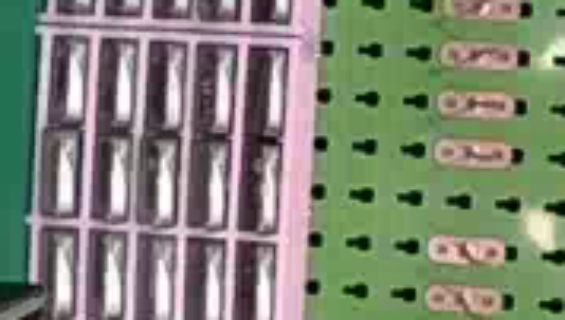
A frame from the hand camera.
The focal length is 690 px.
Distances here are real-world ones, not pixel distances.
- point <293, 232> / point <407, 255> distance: 14.8 centimeters
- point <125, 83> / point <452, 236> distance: 35.2 centimeters
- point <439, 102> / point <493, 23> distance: 9.8 centimeters
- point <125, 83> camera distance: 57.7 centimeters
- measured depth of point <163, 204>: 57.6 centimeters
